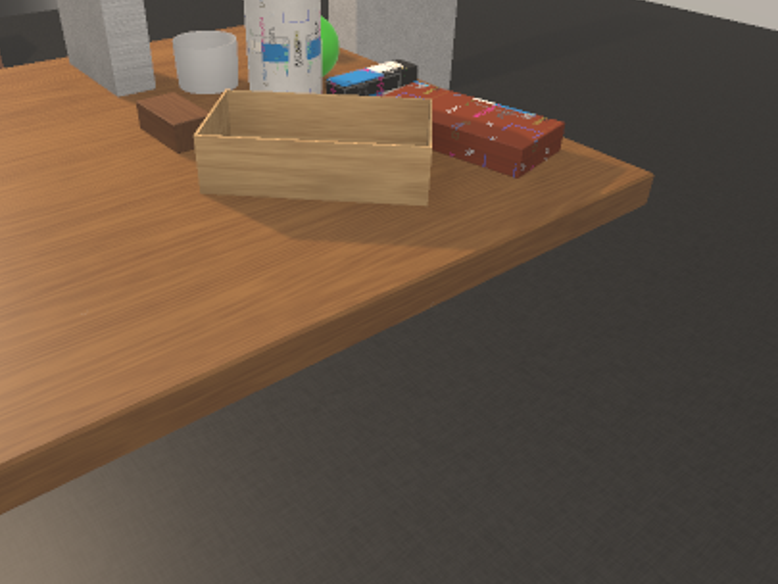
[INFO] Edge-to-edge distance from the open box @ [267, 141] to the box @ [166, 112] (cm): 1.1
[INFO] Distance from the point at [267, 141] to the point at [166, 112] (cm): 14.1
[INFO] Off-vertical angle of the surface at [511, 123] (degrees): 90
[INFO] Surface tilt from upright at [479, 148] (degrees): 1
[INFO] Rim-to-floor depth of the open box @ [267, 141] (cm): 4.4
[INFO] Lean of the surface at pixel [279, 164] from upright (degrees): 0
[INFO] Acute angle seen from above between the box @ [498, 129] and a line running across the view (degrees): 38
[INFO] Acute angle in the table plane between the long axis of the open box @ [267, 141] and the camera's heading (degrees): 89
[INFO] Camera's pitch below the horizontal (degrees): 35
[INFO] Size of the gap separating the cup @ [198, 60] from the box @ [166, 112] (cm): 6.7
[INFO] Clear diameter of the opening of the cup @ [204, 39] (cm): 5.9
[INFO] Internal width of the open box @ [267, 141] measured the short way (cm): 9.3
